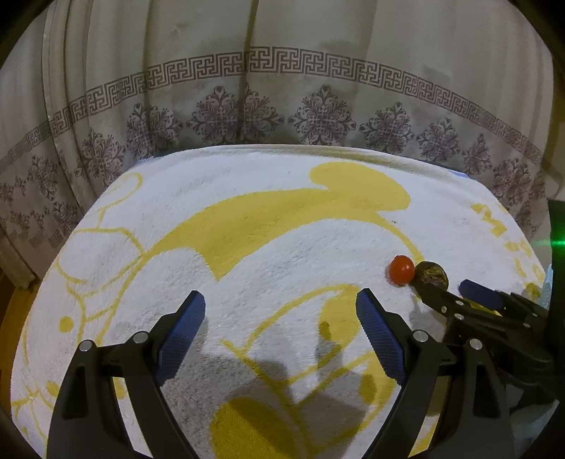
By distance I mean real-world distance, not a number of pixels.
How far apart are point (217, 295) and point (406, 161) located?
1.251ft

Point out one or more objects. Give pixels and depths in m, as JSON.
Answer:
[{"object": "dark fruit", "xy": [432, 275], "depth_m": 0.164}, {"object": "tomato", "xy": [402, 269], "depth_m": 0.174}, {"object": "cream curtain", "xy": [283, 88], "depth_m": 0.329}]

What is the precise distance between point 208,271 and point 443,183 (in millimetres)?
408

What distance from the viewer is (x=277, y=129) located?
15.39 inches

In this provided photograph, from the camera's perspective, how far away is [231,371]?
0.411 feet

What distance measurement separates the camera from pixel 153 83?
0.960 ft

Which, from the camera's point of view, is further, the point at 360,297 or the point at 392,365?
the point at 360,297

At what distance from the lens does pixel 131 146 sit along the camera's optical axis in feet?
1.158

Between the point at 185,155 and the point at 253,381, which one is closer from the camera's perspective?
the point at 253,381

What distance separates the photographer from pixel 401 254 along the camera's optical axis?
0.676ft

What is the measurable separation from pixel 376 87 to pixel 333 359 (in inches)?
17.38

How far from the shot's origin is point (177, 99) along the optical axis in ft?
1.098

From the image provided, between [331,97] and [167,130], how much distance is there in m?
0.343

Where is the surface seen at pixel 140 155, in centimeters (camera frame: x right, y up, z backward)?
(-31.7, 17.6, -39.3)

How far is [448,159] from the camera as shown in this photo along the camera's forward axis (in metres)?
0.417

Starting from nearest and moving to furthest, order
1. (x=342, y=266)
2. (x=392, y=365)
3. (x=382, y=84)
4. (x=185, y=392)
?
1. (x=392, y=365)
2. (x=185, y=392)
3. (x=342, y=266)
4. (x=382, y=84)

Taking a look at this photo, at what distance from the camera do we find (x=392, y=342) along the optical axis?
0.070 m

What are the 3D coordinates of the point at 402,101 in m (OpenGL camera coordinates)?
(0.252, 0.272, -0.333)
